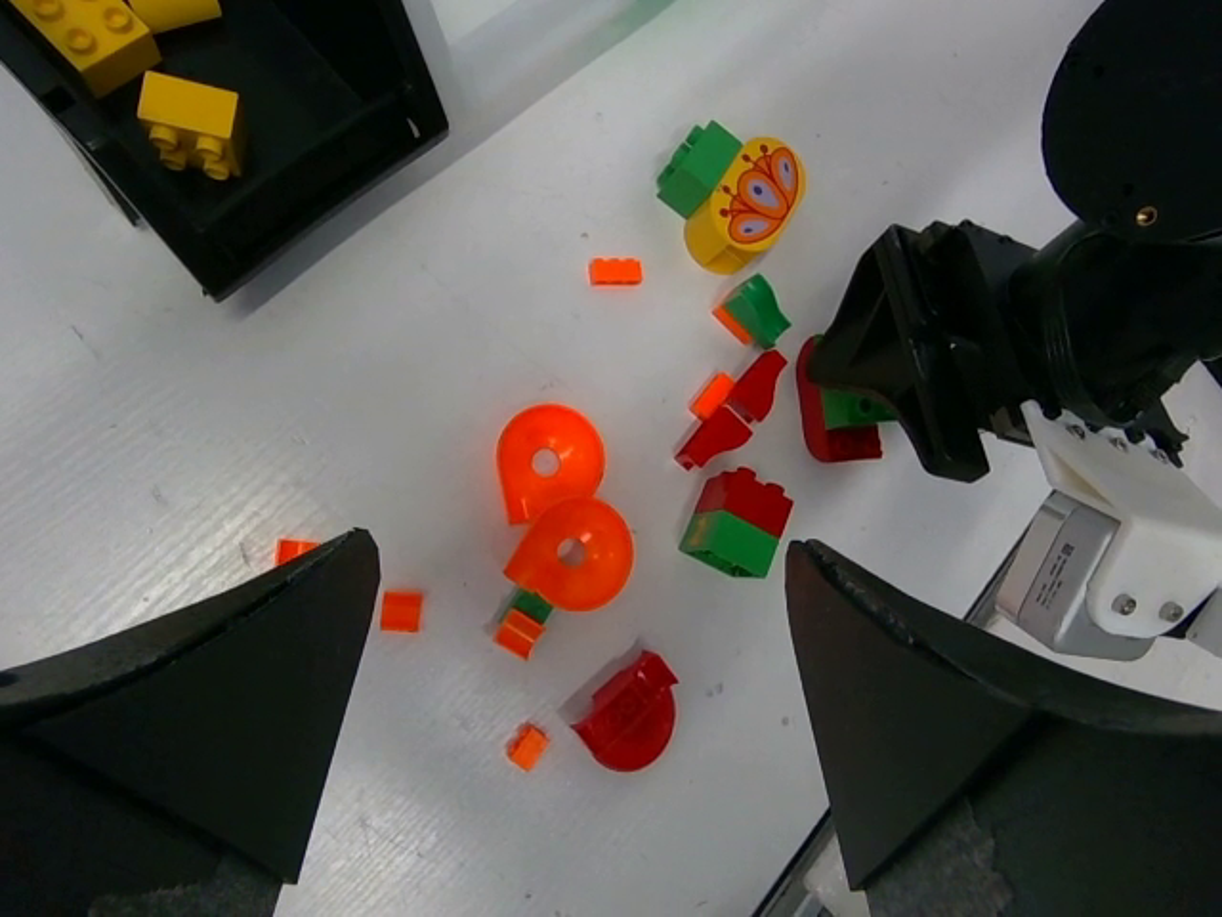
Please estimate how far the red half-round at (631, 711) lies from the red-and-green brick at (737, 520). Answer in cm. Use a full sentence. -> Measured point to point, the red half-round at (631, 711) and the red-and-green brick at (737, 520) are 9.4 cm apart.
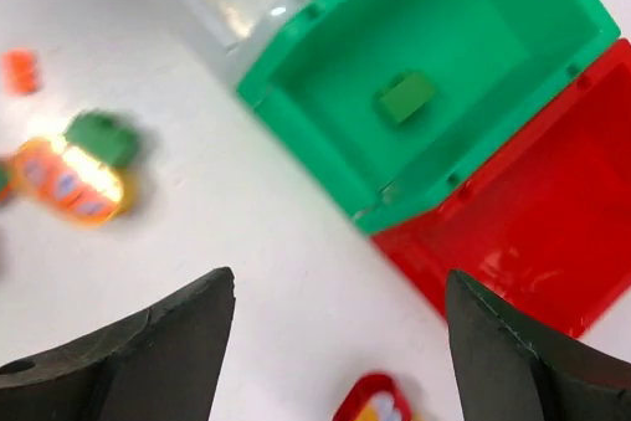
Please estimate how far the green brick at (406, 95) lies from the red bin at (569, 198). Answer in cm. Use a full sentence. -> Measured point to point, the green brick at (406, 95) and the red bin at (569, 198) are 15.0 cm apart.
